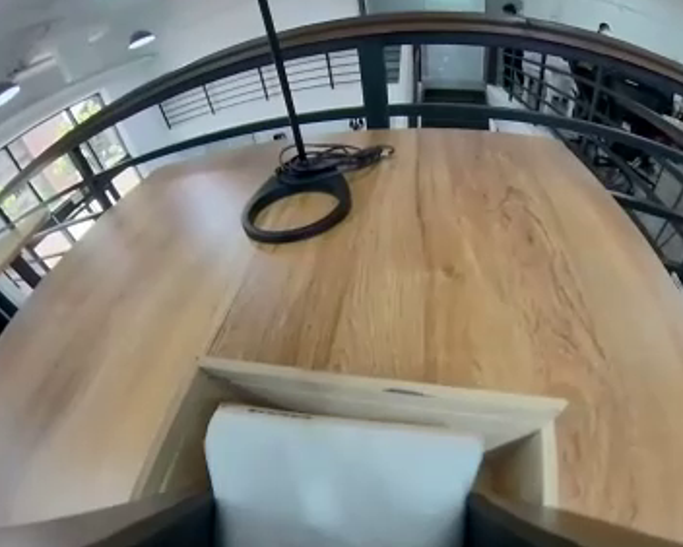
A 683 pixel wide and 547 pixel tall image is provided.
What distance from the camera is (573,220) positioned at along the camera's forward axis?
333 mm

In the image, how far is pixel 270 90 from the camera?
251.18 inches

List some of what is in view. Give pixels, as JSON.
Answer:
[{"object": "tissues", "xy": [334, 495]}, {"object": "pale wooden holder", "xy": [379, 388]}]

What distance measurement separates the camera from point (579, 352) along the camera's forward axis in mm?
193

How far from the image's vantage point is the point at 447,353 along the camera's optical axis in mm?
209

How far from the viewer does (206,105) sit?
6582mm

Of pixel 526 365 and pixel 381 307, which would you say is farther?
pixel 381 307

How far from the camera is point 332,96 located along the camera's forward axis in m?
6.100

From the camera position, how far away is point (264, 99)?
6.419 meters

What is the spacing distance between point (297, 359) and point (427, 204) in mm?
264

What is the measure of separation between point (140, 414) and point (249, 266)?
0.192 meters

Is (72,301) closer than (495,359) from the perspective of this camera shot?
No

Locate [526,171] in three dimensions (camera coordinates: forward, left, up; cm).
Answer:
(44.2, -29.0, 17.5)

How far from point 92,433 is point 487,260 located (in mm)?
417

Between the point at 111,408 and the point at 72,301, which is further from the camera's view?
the point at 72,301

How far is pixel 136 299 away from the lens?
0.330 metres

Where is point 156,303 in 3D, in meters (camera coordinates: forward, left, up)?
(0.315, 0.218, -0.026)

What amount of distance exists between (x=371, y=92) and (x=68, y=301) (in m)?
0.821
